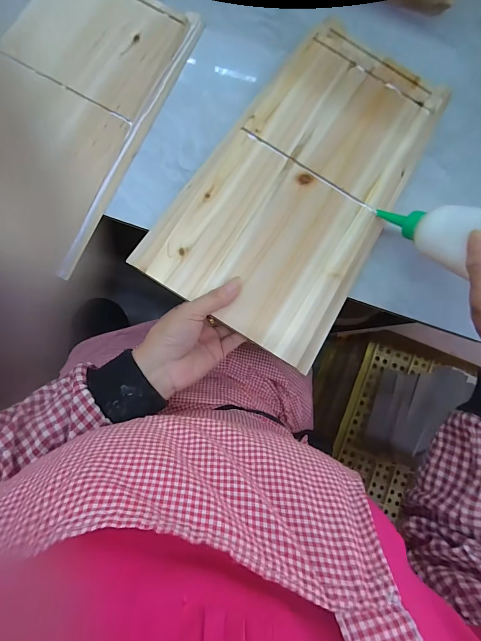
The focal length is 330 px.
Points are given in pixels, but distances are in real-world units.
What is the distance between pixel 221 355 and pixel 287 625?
247 millimetres

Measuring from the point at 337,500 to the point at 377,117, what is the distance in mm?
412

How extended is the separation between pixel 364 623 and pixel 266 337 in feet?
0.789

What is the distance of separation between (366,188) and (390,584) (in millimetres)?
365

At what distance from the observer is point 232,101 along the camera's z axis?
0.418m

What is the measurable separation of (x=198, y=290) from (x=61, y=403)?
167 mm

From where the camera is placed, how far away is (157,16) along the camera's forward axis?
411 millimetres

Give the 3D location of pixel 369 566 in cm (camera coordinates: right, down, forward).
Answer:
(6.8, 13.0, 17.6)

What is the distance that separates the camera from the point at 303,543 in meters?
0.181

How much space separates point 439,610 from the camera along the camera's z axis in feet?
0.676

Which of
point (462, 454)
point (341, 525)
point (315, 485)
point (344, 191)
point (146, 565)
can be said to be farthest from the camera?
point (344, 191)

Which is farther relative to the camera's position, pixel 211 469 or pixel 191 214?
pixel 191 214

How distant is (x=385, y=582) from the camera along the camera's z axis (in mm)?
166

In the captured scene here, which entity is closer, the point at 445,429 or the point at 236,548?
the point at 236,548

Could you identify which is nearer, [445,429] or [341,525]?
[341,525]

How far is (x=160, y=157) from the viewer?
411 mm

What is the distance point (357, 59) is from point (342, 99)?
0.195 ft

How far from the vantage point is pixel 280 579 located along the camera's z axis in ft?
0.512

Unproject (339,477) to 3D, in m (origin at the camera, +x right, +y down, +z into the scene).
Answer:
(0.068, 0.108, 0.228)

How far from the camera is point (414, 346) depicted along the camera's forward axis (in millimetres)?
806

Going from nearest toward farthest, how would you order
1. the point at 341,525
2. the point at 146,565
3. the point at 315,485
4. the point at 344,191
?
1. the point at 146,565
2. the point at 341,525
3. the point at 315,485
4. the point at 344,191

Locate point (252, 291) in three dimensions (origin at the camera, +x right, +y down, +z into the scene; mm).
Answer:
(13, -31, 365)

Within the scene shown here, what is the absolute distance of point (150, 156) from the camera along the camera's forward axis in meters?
0.409
